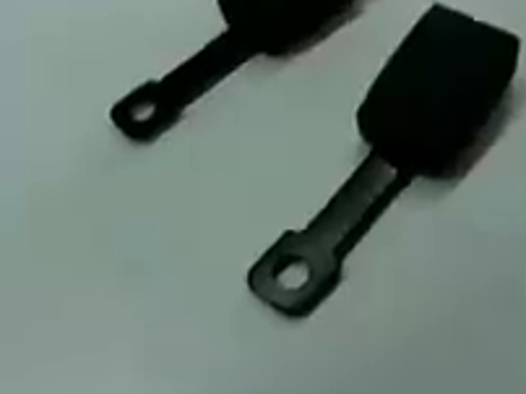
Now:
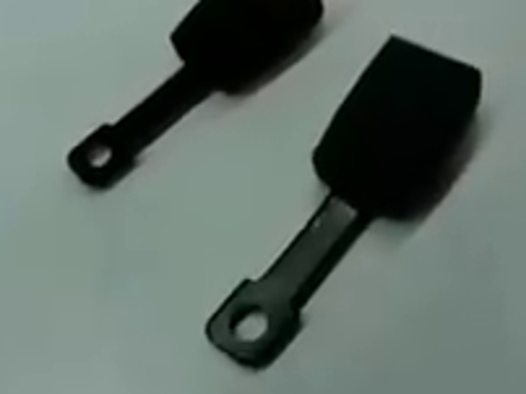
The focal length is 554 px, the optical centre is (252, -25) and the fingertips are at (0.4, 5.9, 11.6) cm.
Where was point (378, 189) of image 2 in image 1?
[419, 148]
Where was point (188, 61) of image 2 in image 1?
[233, 23]
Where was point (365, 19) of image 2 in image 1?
out of view
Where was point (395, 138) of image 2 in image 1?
[436, 100]
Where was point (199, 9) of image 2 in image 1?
out of view
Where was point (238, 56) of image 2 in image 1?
[282, 20]
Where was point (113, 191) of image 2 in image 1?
[155, 145]
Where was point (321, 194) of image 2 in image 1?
[363, 151]
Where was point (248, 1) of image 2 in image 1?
out of view
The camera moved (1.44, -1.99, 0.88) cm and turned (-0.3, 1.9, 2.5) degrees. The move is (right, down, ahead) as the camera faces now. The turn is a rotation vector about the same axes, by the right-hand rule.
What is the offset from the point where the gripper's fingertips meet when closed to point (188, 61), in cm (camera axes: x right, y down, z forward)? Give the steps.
Match in image 1: (233, 23)
Lens distortion: small
With the camera's turn undone = (233, 23) rotated by (0.3, -1.9, -2.5) degrees = (217, 21)
Disparity in y = 21 - 61 = -40 px
Pixels from centre = 21 - (-25) = 46 px
Depth = (focal length * move down - pixels from centre * move ahead) / disparity = (554 * (-1.99) - 46 * 0.88) / (-40) = (-1102.46 - 40.48) / (-40) = -1142.94 / (-40) = 28.6 cm
Right of the camera = (x - centre x) * depth / focal length = (188 - 252) * 28.6 / 554 = -3.3 cm
Down from the camera = (y - centre y) * depth / focal length = (61 - (-25)) * 28.6 / 554 = 4.4 cm
Offset = (right, down, depth) - fingertips = (-3.3, 4.4, 28.6) - (0.4, 5.9, 11.6) = (-3.7, -1.5, 17.0) cm
Between the fingers? no
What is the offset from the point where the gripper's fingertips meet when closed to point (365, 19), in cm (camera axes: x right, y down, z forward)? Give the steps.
Match in image 1: out of view, so can't triangulate
Depth by eye: about 30.8 cm
Right of the camera = (x - centre x) * depth / focal length = (365 - 252) * 30.8 / 554 = 6.3 cm
Down from the camera = (y - centre y) * depth / focal length = (19 - (-25)) * 30.8 / 554 = 2.4 cm
Offset = (right, down, depth) - fingertips = (6.3, 2.4, 30.8) - (0.4, 5.9, 11.6) = (5.9, -3.5, 19.2) cm
Between the fingers? no
